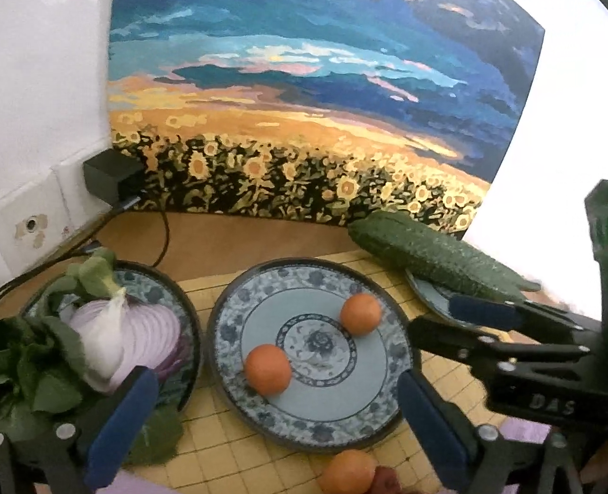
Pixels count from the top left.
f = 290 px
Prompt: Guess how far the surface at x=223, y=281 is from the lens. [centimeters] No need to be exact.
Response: 26 centimeters

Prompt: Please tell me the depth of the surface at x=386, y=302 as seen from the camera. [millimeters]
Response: 266 millimeters

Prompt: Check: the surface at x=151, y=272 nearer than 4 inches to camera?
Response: no

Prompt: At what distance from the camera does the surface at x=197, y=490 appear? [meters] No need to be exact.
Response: 0.12 meters

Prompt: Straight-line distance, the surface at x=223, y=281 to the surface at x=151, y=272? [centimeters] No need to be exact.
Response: 7 centimeters

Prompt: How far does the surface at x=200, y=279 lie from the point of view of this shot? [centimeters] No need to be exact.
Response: 26 centimeters

